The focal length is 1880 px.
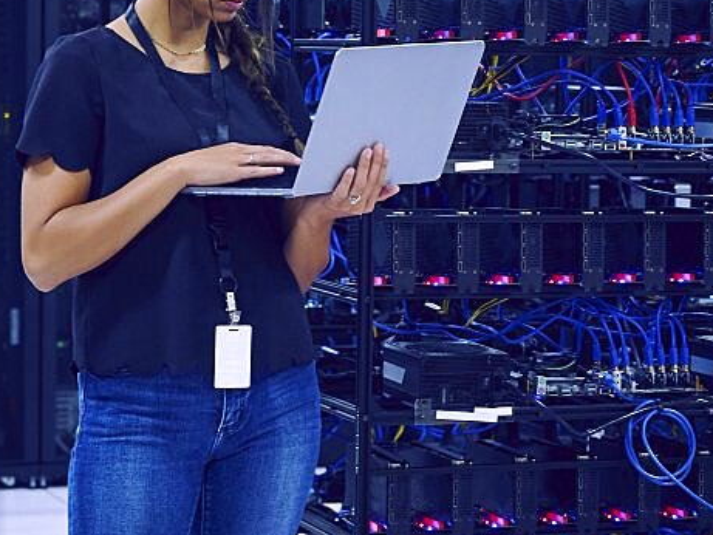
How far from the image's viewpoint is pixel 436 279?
11.0ft

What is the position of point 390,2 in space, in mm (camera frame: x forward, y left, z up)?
(3356, -61, 475)

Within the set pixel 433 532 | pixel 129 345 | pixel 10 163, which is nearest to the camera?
pixel 129 345

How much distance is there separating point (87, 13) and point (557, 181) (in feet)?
9.34

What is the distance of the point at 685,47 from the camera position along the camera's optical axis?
350 centimetres

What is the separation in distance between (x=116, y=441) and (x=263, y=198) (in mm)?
382

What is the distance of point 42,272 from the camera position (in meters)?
2.45

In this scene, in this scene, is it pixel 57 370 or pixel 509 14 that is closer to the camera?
pixel 509 14

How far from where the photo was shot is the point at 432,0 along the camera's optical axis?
338cm

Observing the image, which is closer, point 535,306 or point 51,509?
point 535,306

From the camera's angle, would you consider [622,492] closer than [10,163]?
Yes

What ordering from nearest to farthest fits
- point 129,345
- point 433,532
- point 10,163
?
point 129,345, point 433,532, point 10,163

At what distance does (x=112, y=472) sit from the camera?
2.41 meters

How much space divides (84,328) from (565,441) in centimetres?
142

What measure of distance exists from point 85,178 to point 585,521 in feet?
4.56

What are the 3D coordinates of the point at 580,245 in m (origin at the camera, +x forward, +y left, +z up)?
(3.46, -0.41, 0.04)

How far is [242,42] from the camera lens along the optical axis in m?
2.57

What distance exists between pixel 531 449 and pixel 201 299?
1251 mm

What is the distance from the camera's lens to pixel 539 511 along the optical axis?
11.3ft

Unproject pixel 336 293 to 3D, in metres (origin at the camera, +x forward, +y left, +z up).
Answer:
(3.51, 0.04, -0.05)

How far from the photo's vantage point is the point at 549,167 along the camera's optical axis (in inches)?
133

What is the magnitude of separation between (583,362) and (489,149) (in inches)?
19.6

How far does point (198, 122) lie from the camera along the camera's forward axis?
2.51 meters
